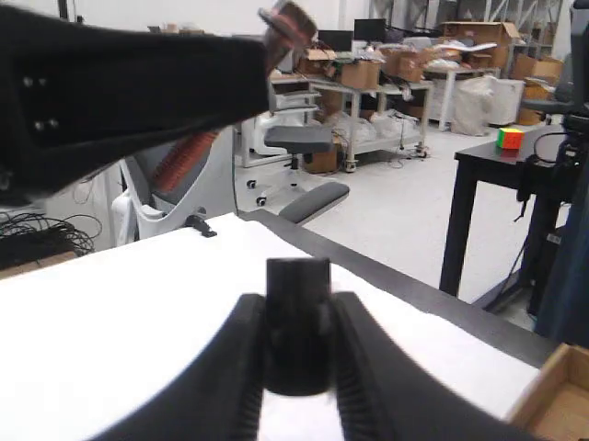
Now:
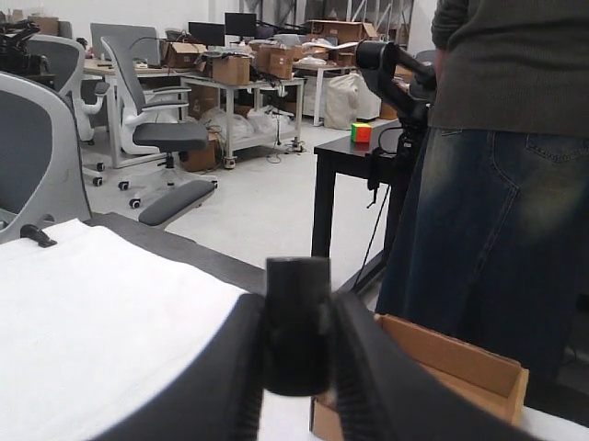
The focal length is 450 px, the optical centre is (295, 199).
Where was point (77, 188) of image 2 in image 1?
[228, 186]
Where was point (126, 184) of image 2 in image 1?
[254, 182]
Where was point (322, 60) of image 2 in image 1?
[455, 62]
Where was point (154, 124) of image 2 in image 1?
[282, 127]
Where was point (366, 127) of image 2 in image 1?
[517, 132]
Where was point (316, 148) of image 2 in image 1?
[457, 154]
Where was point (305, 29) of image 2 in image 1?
[436, 32]
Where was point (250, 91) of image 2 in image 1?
[375, 95]
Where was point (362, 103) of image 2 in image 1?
[496, 107]
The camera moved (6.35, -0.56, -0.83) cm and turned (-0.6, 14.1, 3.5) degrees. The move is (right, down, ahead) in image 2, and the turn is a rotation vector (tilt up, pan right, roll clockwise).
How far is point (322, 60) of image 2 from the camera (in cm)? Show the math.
In image 1: (455, 62)
Lens distortion: small
With the camera's turn undone = (455, 62) rotated by (0.6, -14.1, -3.5) degrees = (330, 58)
Disparity in x = 330 - 322 = 8 px, too small to triangulate
Depth by eye ≈ 529.2 cm
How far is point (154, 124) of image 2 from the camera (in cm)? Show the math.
In image 1: (282, 127)
Lens distortion: small
With the camera's turn undone = (282, 127) rotated by (0.6, -14.1, -3.5) degrees = (163, 124)
Disparity in x = 163 - 154 = 9 px, too small to triangulate
Depth by eye ≈ 285.5 cm
